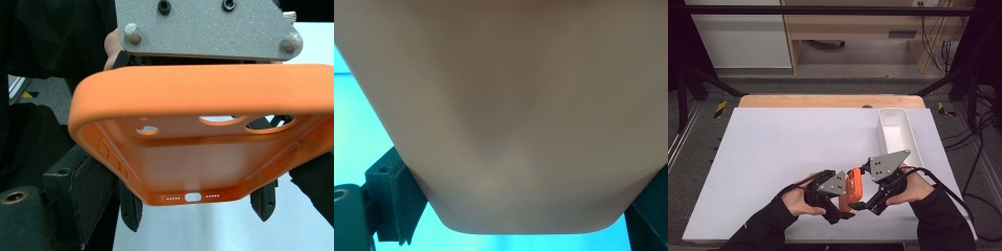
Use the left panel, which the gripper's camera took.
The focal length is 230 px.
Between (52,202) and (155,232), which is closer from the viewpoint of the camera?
(52,202)

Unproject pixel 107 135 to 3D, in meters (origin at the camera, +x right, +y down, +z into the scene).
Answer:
(-0.016, 0.003, 0.063)

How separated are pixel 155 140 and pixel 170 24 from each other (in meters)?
0.040

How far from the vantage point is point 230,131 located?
2.65 inches

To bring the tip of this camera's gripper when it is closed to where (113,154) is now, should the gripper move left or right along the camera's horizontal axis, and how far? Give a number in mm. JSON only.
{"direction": "left", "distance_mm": 35}

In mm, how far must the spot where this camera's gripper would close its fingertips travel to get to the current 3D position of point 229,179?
36

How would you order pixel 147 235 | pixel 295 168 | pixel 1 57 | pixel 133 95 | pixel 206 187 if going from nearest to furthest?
pixel 133 95 → pixel 295 168 → pixel 206 187 → pixel 147 235 → pixel 1 57

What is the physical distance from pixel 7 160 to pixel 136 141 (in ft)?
1.033

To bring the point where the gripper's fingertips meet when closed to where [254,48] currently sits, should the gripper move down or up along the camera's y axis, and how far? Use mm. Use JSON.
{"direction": "up", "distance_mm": 33}

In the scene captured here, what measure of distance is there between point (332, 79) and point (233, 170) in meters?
0.068

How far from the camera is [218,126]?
6.4cm

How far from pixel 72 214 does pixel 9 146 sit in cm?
31.1

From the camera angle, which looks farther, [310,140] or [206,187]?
[206,187]

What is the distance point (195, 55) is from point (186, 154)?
0.034 metres

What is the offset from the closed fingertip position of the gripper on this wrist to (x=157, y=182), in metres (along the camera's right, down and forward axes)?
(-0.023, 0.025, 0.016)

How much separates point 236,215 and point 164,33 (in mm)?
209

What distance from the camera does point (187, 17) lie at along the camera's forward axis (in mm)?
77

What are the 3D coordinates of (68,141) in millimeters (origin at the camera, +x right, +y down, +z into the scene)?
(-142, 23, 340)

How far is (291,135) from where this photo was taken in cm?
6.7

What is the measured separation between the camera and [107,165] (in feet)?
0.238

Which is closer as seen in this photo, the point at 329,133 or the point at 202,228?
the point at 329,133

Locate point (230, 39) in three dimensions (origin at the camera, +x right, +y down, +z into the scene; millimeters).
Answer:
(22, -30, 76)

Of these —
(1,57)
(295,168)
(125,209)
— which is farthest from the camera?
(1,57)

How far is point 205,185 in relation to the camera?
0.488ft

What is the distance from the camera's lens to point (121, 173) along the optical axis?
8.2cm

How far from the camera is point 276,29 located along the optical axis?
74 millimetres

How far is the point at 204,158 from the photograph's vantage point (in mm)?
84
